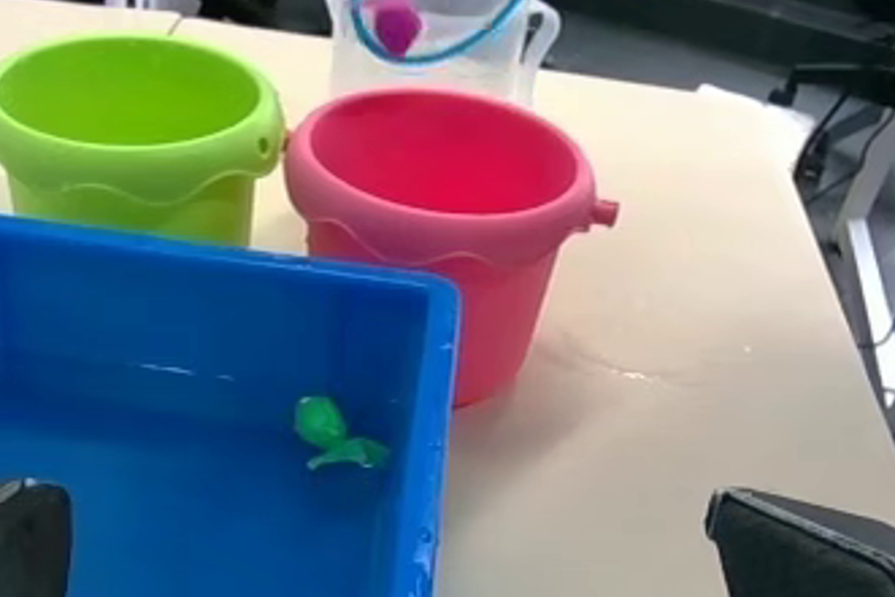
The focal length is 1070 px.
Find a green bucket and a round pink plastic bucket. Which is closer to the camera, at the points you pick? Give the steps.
Green bucket: pixel (160, 171), depth ≈ 39.3 cm
Round pink plastic bucket: pixel (466, 190), depth ≈ 46.9 cm
Compare the depths: 39.3 < 46.9
Closer to the camera: green bucket
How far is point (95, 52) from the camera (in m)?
0.466
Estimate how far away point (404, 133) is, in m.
0.458
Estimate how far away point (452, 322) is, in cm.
33.6
